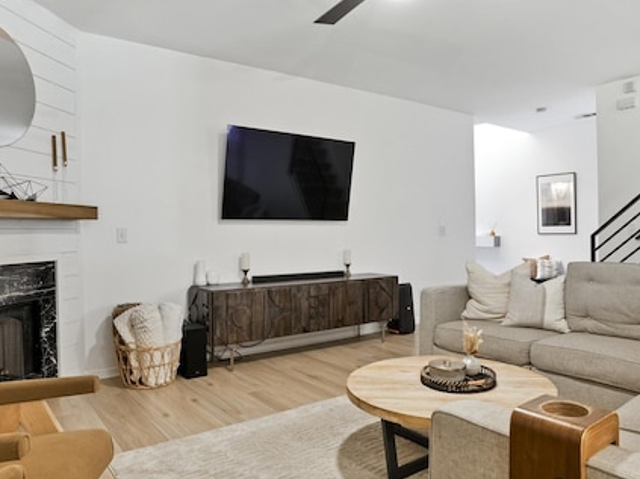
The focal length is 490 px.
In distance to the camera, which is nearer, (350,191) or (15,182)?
(15,182)

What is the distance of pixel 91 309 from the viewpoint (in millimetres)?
3775

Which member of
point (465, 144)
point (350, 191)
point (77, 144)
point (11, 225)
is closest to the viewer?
point (11, 225)

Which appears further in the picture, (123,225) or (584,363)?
(123,225)

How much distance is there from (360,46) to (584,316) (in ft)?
8.75

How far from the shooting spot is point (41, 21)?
3.36 metres

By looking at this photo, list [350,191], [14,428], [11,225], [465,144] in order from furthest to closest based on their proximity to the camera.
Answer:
[465,144]
[350,191]
[11,225]
[14,428]

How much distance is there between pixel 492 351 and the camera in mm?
3053

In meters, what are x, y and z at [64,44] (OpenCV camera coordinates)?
(-1.84, -1.41, 3.57)

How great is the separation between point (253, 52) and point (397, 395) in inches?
126

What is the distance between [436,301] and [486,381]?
136 centimetres

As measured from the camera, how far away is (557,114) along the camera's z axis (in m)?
6.39

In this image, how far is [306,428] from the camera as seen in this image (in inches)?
108

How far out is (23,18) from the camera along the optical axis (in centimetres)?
322

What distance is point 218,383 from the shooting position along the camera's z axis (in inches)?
144

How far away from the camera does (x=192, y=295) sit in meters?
4.19

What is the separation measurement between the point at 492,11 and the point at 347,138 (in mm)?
2098

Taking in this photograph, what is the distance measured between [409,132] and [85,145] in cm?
351

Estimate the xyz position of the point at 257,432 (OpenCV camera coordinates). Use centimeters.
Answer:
(-34, 107, 271)

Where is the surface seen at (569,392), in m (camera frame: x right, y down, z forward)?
(1.38, 0.84, 2.65)

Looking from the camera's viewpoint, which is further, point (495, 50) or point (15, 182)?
point (495, 50)

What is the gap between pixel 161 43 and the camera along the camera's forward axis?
13.0ft

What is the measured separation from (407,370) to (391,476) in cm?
50
